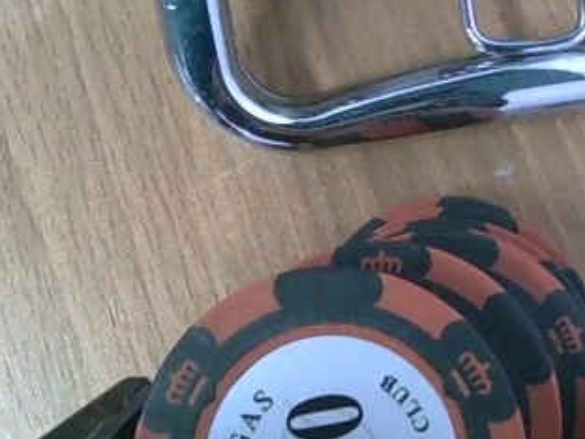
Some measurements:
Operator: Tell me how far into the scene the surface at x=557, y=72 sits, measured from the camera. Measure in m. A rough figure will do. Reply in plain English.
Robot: About 0.11 m.
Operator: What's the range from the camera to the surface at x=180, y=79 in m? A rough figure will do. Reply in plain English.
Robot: Around 0.11 m.
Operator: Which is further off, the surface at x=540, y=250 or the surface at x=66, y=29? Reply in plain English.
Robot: That's the surface at x=66, y=29.
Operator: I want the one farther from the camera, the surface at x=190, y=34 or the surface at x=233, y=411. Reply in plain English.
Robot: Farther: the surface at x=190, y=34
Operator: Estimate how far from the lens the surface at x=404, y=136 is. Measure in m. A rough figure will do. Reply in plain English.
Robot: It's 0.11 m away.
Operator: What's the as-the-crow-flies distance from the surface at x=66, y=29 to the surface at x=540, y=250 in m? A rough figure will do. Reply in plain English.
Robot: They're about 0.08 m apart.
